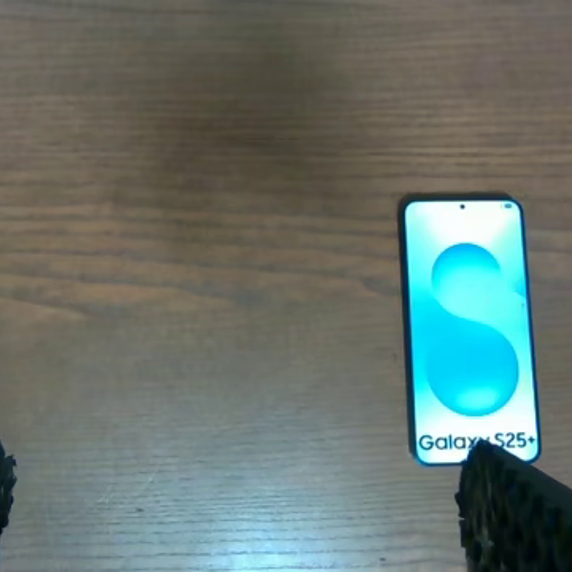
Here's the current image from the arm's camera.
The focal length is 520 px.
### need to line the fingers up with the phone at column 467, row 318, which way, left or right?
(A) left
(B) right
B

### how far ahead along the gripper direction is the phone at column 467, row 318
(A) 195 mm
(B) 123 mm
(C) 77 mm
A

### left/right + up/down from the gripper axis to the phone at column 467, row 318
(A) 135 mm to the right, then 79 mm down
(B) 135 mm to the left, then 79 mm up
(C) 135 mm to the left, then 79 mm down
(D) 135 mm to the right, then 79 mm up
A

